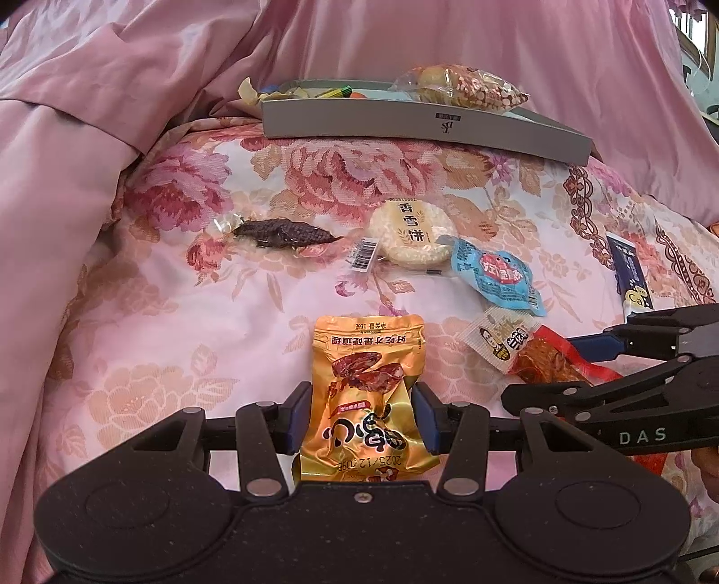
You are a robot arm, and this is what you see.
**Question:** How far back from the lens is the gold snack packet at (x=366, y=396) (millimeters)? No need to be exact.
**Answer:** 147

**Question:** Distance from camera: which is greater, the surface at (x=530, y=437) or the round rice cracker at (x=411, y=234)?
**Answer:** round rice cracker at (x=411, y=234)

**Question:** Tell me which of the surface at (x=155, y=207) and the surface at (x=383, y=55) sits nearer to the lens.
**Answer:** surface at (x=155, y=207)

**Question:** depth of the dark dried snack at (x=282, y=234)
(in millimeters) No need to be exact.
**Answer:** 249

**Question:** Depth of the grey tray at (x=427, y=126) from the viewer (millimeters)? No need to be exact.
**Answer:** 266

**Question:** Which is nearest the camera out of the surface at (x=548, y=243) and the surface at (x=397, y=352)?
**Answer:** surface at (x=397, y=352)

**Question:** Ranking the surface at (x=476, y=40) and the surface at (x=163, y=211) by distance from the camera, which comes out farther?
**Answer:** surface at (x=476, y=40)

